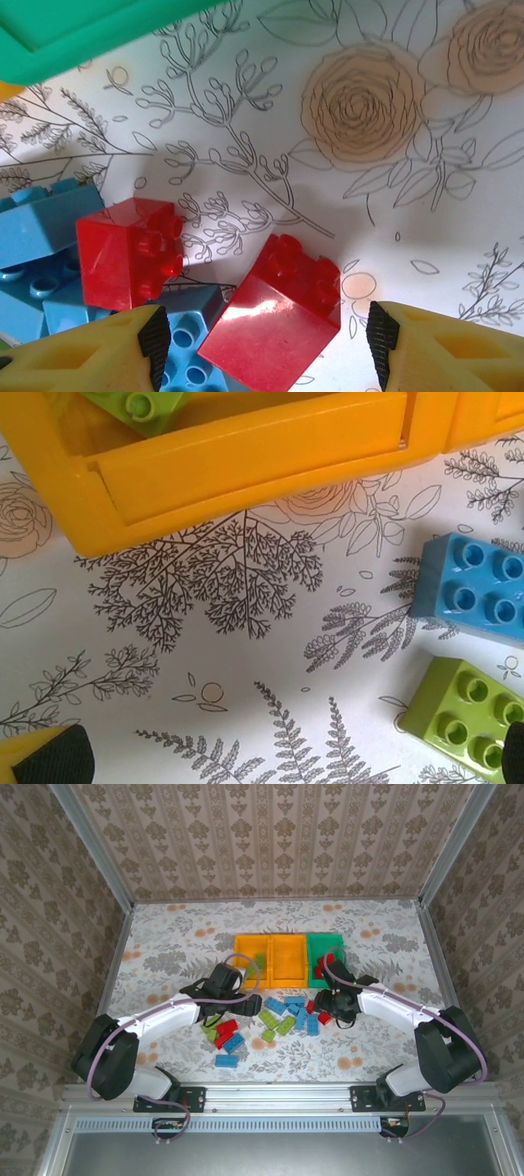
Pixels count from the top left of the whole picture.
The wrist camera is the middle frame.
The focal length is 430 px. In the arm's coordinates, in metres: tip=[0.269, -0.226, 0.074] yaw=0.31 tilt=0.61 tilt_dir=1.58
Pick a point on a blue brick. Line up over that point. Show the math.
Blue brick: pixel (508, 593)
Going straight down, the gripper lands at: (260, 706)
Offset right in the image ≈ 0.088 m
Offset up in the image ≈ 0.039 m
Image right, in the arm's axes = (cos(yaw), sin(yaw)) = (cos(0.31), sin(0.31)) = (0.952, 0.305)
Image up, in the arm's axes = (-sin(yaw), cos(yaw)) = (-0.305, 0.952)
Move = offset right × image right + offset up × image up = 0.088 × (0.952, 0.305) + 0.039 × (-0.305, 0.952) = (0.072, 0.064) m
Target = tip + move = (0.269, -0.226) + (0.072, 0.064) = (0.341, -0.162) m
Length of the move = √(0.072² + 0.064²) = 0.096 m
Lined up to begin with (within 0.02 m)? 0.096 ≥ 0.02, so no
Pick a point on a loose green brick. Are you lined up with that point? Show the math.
Loose green brick: pixel (464, 719)
Going straight down, the gripper lands at: (260, 706)
Offset right in the image ≈ 0.068 m
Offset up in the image ≈ -0.005 m
Image right, in the arm's axes = (cos(yaw), sin(yaw)) = (cos(0.31), sin(0.31)) = (0.952, 0.305)
Image up, in the arm's axes = (-sin(yaw), cos(yaw)) = (-0.305, 0.952)
Move = offset right × image right + offset up × image up = 0.068 × (0.952, 0.305) + (-0.005) × (-0.305, 0.952) = (0.066, 0.016) m
Target = tip + move = (0.269, -0.226) + (0.066, 0.016) = (0.335, -0.210) m
Length of the move = √(0.066² + 0.016²) = 0.068 m
Lined up (within 0.02 m)? 0.068 ≥ 0.02, so no
